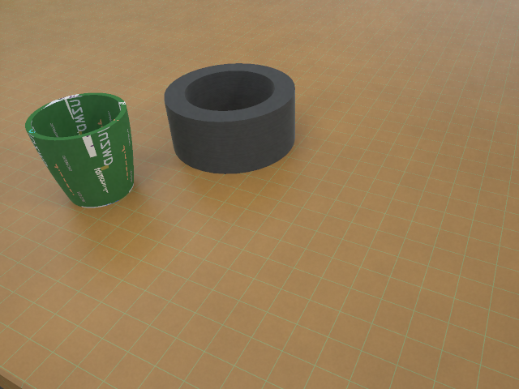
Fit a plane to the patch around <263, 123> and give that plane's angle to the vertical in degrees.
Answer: 0°
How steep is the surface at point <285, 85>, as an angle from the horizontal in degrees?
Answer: 0°
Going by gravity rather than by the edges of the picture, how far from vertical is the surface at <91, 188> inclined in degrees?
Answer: 10°
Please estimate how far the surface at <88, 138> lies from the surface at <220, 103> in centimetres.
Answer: 16 cm
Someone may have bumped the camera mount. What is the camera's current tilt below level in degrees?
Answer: 39°
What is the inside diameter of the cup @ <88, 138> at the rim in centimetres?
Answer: 6 cm
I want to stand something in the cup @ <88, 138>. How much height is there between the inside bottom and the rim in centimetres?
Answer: 6 cm
